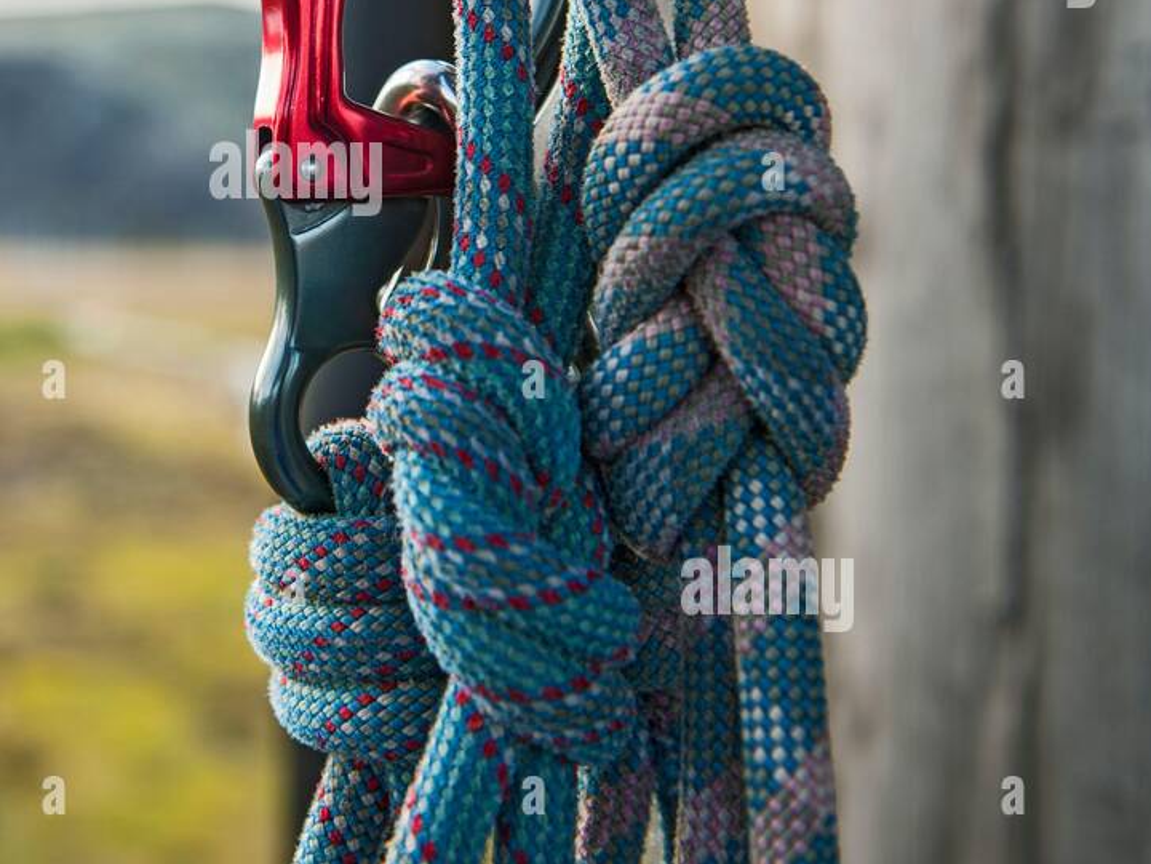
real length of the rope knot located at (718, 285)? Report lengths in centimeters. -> I make the rope knot located at (718, 285) about 7 centimetres.
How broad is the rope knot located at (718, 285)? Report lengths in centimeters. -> Something like 4 centimetres.
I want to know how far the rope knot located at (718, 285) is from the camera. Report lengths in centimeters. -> 30 centimetres from the camera.
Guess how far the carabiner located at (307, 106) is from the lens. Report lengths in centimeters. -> 31 centimetres, roughly.
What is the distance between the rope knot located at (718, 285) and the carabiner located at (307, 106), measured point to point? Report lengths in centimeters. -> About 6 centimetres, straight-line.
